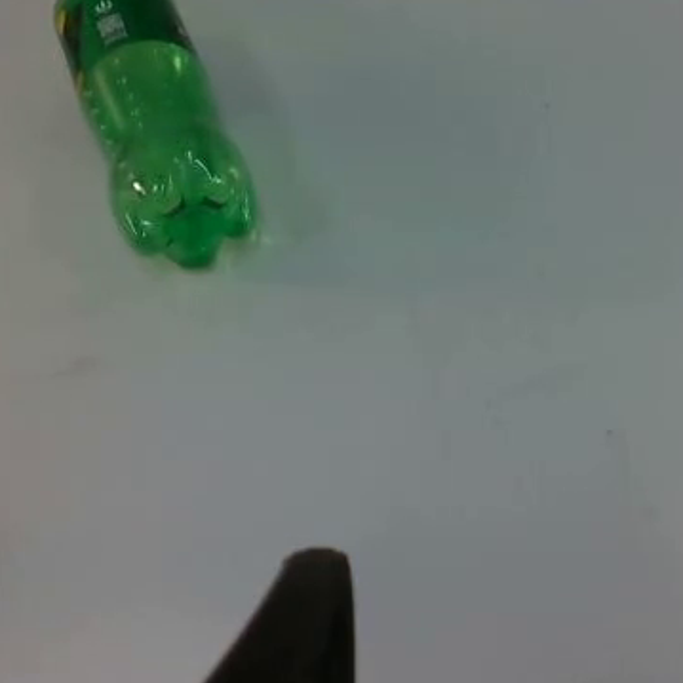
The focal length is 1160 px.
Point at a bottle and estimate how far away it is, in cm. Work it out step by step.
Location: (179, 177)
Edge pixels: (85, 116), (201, 66)
Span in the image = sqrt((201 - 85)^2 + (116 - 66)^2) = 126 px
Physical span ≈ 5.8 cm
Distance = focal length * physical span / span in the image = 1160 * 5.8 / 126 = 53.4 cm
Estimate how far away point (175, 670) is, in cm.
40.9
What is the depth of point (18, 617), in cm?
42.4
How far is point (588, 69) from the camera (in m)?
0.610
